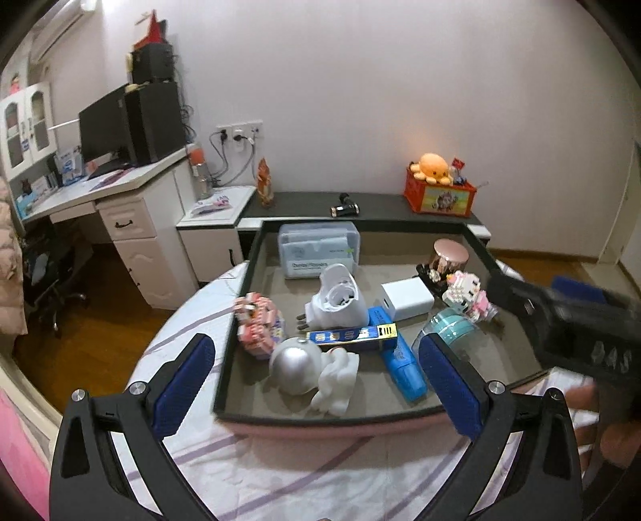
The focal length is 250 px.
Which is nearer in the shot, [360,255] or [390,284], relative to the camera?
[390,284]

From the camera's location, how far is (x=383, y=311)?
0.242m

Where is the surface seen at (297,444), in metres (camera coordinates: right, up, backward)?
(-0.014, -0.140, -0.155)

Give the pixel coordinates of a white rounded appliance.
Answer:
(338, 300)

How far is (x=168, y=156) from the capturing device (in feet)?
3.014

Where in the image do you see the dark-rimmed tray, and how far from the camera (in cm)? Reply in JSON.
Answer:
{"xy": [236, 320], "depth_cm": 18.9}

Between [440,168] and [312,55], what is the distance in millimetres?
791

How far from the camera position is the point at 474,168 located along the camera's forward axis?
112.4cm

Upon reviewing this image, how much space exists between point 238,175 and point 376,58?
3.094 ft

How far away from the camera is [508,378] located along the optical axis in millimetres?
174

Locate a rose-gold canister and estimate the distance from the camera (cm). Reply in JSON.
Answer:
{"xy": [450, 257], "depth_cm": 24.5}

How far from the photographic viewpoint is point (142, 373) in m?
0.191

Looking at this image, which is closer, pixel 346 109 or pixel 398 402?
pixel 398 402

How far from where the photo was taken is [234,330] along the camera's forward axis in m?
0.183

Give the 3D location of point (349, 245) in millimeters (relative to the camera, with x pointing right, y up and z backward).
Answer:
(39, 22, -275)

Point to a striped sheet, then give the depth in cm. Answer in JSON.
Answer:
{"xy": [281, 473], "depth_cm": 13.5}

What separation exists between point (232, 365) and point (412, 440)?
0.158 metres

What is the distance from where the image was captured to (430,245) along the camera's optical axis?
1.040 feet

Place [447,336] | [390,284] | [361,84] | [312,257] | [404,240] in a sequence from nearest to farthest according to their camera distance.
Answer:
[447,336], [390,284], [312,257], [404,240], [361,84]

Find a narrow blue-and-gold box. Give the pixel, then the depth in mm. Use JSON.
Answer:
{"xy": [352, 335], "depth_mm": 201}

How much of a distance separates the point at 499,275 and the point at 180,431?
259 mm

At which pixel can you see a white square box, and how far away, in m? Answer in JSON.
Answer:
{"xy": [406, 297], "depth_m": 0.241}

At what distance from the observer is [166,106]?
81.5 centimetres
